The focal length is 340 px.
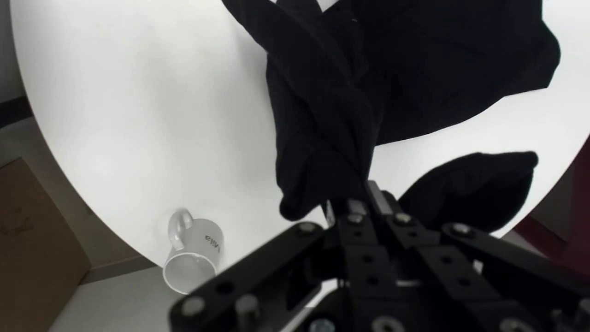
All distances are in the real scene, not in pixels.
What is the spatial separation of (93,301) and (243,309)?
1.47 meters

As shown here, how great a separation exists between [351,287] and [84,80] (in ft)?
1.77

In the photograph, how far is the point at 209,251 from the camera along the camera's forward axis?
1.725 feet

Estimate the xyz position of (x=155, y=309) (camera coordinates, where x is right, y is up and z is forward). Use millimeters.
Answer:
(-476, -486, 1153)

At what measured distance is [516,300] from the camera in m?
0.10

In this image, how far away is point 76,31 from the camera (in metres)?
0.47

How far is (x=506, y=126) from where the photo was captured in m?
0.56

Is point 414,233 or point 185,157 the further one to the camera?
point 185,157

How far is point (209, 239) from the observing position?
55.1 cm

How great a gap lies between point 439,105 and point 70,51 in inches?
21.63

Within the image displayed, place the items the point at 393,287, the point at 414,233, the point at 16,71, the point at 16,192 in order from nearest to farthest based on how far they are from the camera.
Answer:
the point at 393,287
the point at 414,233
the point at 16,71
the point at 16,192

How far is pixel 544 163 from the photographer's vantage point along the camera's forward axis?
588 millimetres

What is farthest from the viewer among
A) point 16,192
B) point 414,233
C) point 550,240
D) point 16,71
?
point 16,192

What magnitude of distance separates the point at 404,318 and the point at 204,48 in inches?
19.06

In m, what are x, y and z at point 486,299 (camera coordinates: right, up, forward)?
(0.046, -0.032, 0.082)

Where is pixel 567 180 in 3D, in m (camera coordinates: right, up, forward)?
(0.660, -0.031, 0.821)

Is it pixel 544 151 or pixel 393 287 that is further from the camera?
pixel 544 151

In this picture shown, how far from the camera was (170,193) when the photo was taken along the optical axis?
0.57m

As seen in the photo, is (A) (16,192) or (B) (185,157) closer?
(B) (185,157)

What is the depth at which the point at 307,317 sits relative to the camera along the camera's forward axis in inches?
3.48

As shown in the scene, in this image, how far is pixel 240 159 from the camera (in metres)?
0.55

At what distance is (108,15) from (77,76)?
0.10 metres

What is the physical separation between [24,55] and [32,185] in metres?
1.01
